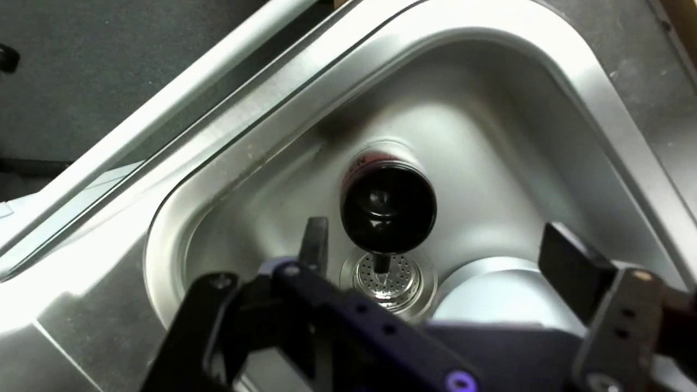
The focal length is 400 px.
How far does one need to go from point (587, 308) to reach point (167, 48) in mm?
1305

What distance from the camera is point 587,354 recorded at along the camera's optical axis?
76mm

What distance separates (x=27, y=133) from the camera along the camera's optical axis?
1259 mm

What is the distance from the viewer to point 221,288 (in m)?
0.11

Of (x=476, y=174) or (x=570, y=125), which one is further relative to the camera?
(x=476, y=174)

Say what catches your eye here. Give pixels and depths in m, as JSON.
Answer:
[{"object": "pink mug", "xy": [388, 207], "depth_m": 0.367}, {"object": "drain strainer", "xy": [390, 286], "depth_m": 0.485}, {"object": "steel sink", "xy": [594, 81], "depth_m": 0.279}, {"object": "white dish", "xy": [501, 300], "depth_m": 0.479}]

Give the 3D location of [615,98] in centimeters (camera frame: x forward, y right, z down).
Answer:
(28.0, 18.5, -7.0)

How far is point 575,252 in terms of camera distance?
13.4cm

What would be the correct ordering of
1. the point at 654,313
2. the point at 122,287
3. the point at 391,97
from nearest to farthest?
the point at 654,313, the point at 122,287, the point at 391,97

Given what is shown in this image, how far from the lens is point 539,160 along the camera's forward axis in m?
0.42

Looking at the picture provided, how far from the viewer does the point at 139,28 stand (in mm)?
1168

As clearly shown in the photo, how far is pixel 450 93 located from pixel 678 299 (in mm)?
337

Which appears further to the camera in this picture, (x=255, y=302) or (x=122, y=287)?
(x=122, y=287)

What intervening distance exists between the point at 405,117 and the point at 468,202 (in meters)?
0.12

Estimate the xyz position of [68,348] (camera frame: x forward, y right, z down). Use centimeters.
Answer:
(37.8, -26.7, 14.3)

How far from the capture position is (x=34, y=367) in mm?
380

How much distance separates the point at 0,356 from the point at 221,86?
1.121 feet

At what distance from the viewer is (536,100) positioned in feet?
1.14
